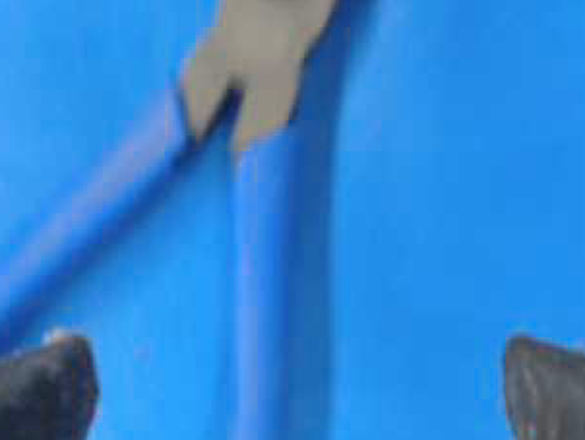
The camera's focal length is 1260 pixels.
- From where this photo was taken, how far away is the nipper at 268,247? Round it.
- 8 inches
- please estimate depth for the point at 467,33
Round it.
- 8 inches
- Less than 4 inches from the camera: is that where the point at 582,28 is?
- no
- How much distance lies between the nipper at 268,247 and the point at 0,305, point to point? Round it.
- 2 inches
